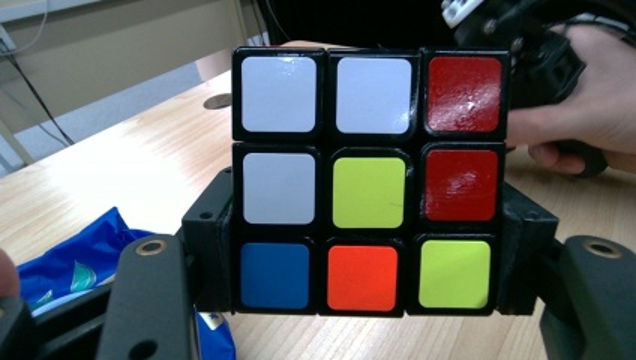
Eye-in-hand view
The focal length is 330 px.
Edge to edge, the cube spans 6.3 cm.
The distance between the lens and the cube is 7.7 cm.
